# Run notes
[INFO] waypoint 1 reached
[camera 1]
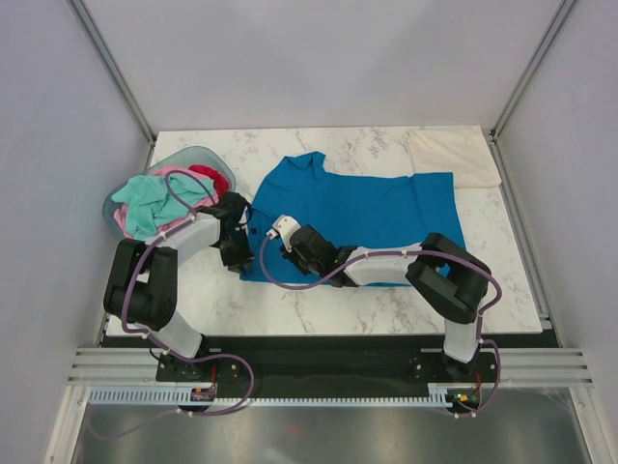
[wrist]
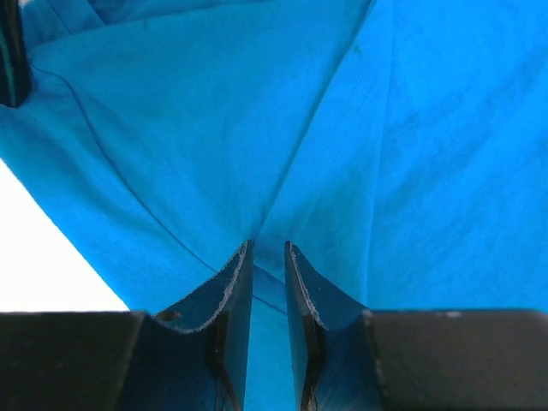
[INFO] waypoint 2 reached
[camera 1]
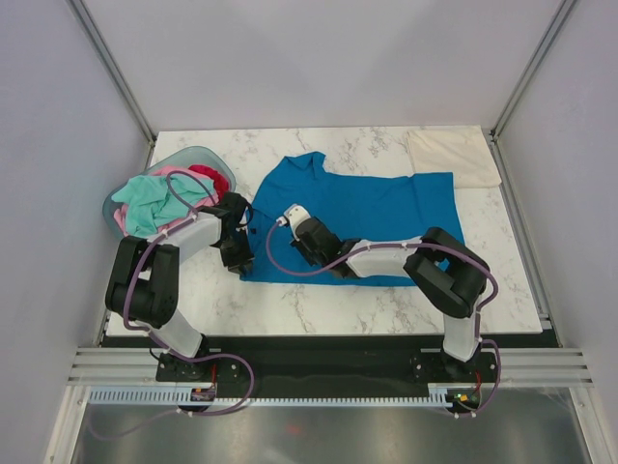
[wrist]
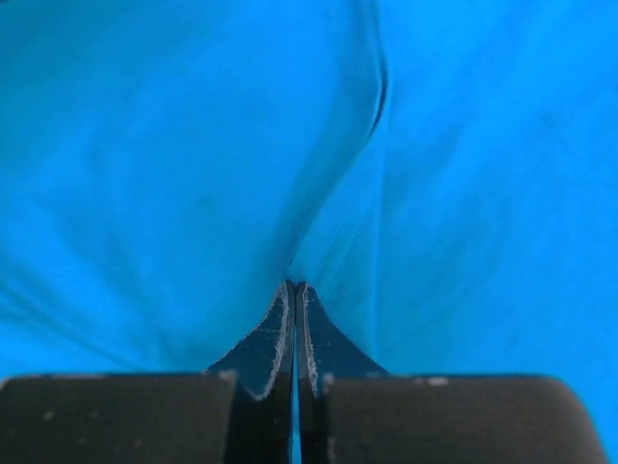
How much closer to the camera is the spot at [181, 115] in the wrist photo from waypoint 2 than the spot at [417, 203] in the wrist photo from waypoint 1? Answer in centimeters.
2.5 cm.
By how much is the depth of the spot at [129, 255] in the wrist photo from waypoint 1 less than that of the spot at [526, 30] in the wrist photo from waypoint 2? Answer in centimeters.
2.9 cm.
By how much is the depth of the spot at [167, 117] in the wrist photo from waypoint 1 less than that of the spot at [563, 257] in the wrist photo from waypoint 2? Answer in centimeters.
2.9 cm.
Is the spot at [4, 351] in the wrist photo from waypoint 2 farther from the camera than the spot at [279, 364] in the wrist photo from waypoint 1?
No.
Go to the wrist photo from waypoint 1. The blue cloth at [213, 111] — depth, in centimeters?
15.7 cm.
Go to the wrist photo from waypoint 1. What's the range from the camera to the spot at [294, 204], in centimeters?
15.9 cm.
